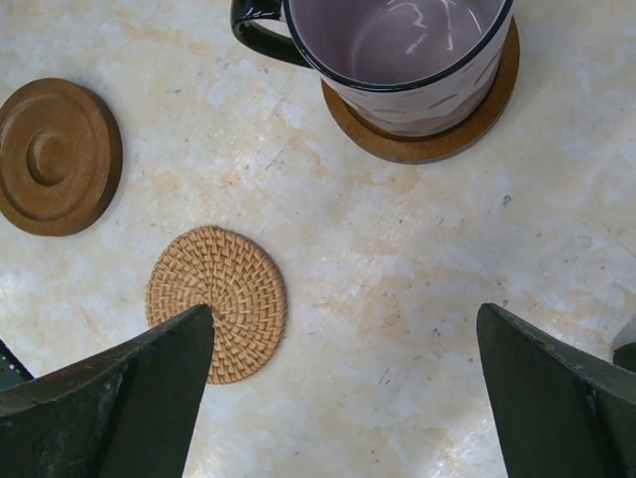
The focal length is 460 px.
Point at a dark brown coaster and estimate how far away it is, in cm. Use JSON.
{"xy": [55, 148], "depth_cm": 32.1}
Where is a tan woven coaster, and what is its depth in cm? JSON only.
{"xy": [215, 271], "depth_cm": 29.2}
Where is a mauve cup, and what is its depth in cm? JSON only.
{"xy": [402, 48], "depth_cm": 25.6}
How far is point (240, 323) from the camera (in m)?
0.29
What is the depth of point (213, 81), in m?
0.30
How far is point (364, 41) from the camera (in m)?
0.26
